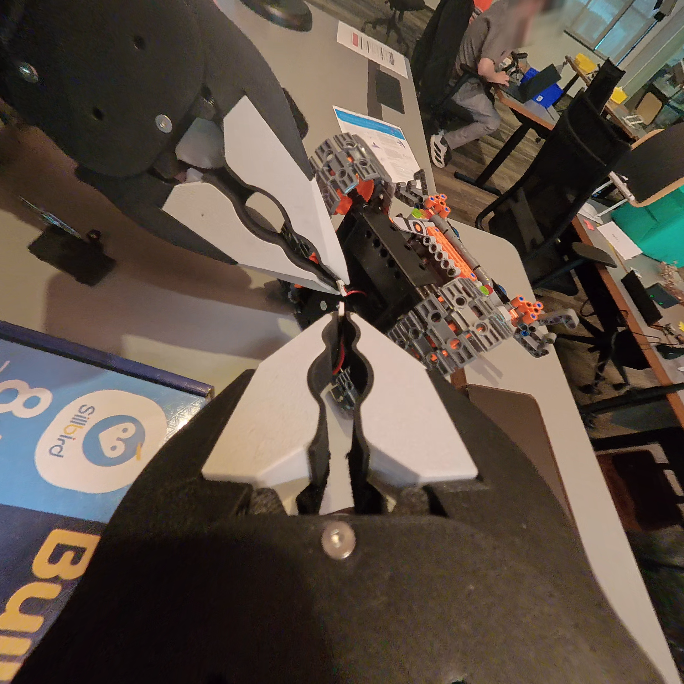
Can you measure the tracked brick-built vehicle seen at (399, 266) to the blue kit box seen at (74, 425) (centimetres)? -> about 17.3 centimetres
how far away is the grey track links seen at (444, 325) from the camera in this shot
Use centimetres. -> about 14.1 centimetres
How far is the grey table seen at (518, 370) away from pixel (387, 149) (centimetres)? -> about 69.3 centimetres
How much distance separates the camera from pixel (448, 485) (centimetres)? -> about 6.2 centimetres
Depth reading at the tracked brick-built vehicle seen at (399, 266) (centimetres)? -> about 16.0 centimetres
